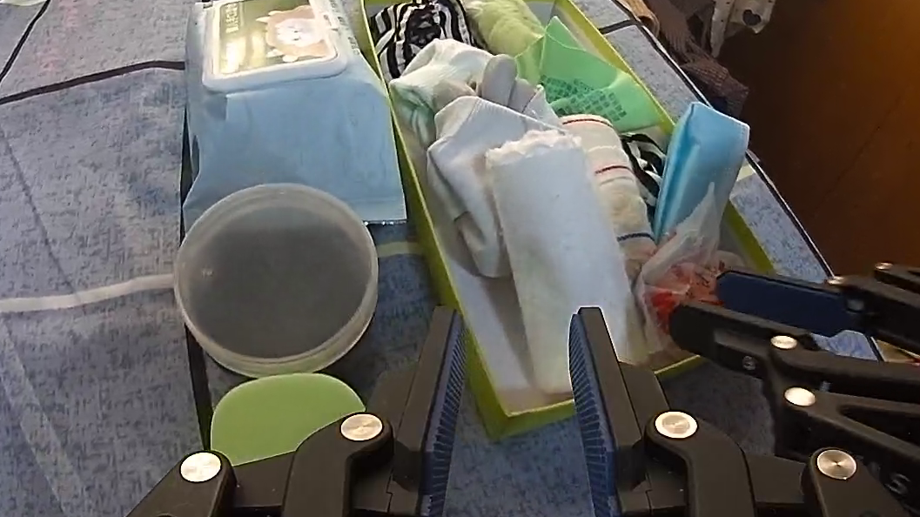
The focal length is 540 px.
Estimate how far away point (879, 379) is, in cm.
11.1
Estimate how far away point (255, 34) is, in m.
0.22
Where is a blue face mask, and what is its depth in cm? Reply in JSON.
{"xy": [706, 151], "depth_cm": 23.2}
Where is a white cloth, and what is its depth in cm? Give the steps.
Pixel: (566, 258)
Opposite edges: (511, 272), (618, 248)
Apparent size = √((618 − 511)² + (272 − 248)²) = 110 px
True size ≈ 4.4 cm
Depth = focal length × true size / apparent size = 540 × 4.4 / 110 = 21.6 cm
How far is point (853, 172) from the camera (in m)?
0.88
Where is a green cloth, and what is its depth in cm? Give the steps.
Pixel: (580, 81)
Opposite edges: (530, 44), (638, 130)
Apparent size = √((638 − 530)² + (130 − 44)²) = 138 px
True size ≈ 7.4 cm
Depth = focal length × true size / apparent size = 540 × 7.4 / 138 = 29.0 cm
